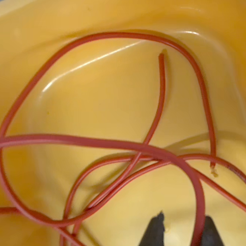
Prompt: Given the spot at (79, 121) and the spot at (226, 85), return the one farther from the camera.
Response: The spot at (79, 121)

Prompt: Say which is more distant from the camera: the spot at (76, 94) or the spot at (194, 128).
Response: The spot at (76, 94)

Prompt: Depth to the spot at (3, 10), please.
Response: ~11 centimeters

Prompt: What is the Euclidean distance between the spot at (136, 161) and the spot at (3, 10)?
Response: ~10 centimeters

Prompt: Tell me if the spot at (171, 129) is nearer to the camera than 7 centimeters.
Response: No

Prompt: What's the depth to the spot at (136, 161)?
Response: ~16 centimeters

Prompt: Work out how far the spot at (171, 129) is from the spot at (76, 94).
Response: ~6 centimeters

